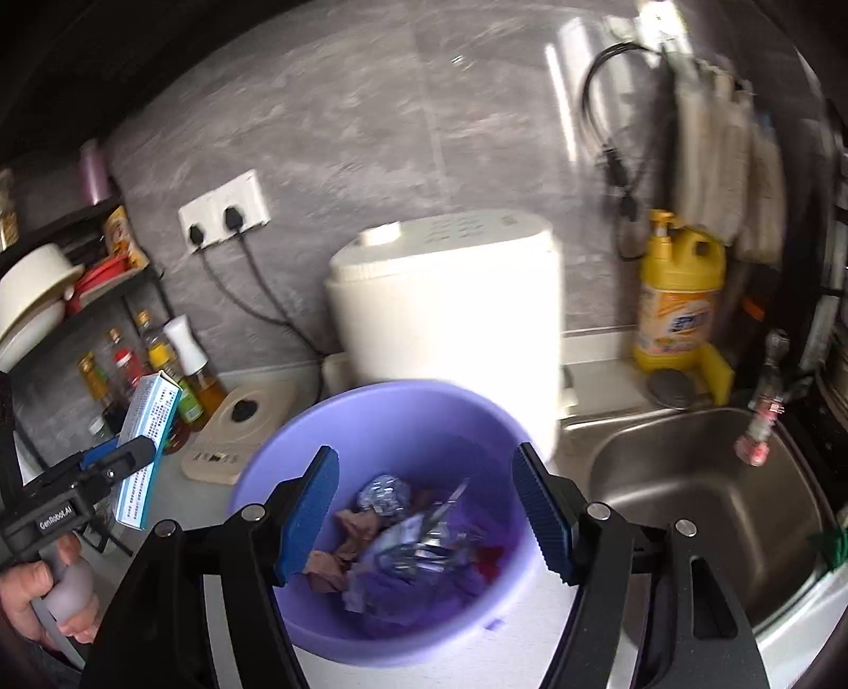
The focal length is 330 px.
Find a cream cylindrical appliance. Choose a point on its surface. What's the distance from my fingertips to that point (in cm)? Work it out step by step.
Where the fingertips would meet: at (426, 453), depth: about 12.9 cm
Cream cylindrical appliance: at (451, 308), depth: about 21.9 cm
Ahead = object depth - fingertip depth = 21.9 - 12.9 = 9.0 cm
Right of the fingertips: about 1.7 cm
Down from the fingertips: about -7.4 cm
Total distance = sqrt(ahead^2 + right^2 + down^2) = sqrt(9.0^2 + 1.7^2 + (-7.4)^2) = 11.8 cm
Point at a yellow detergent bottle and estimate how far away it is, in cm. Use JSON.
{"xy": [679, 297], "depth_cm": 33.5}
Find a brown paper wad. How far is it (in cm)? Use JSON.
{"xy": [361, 530], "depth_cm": 24.9}
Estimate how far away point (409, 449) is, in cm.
26.6
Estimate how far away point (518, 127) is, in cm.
32.0
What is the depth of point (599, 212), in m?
0.366
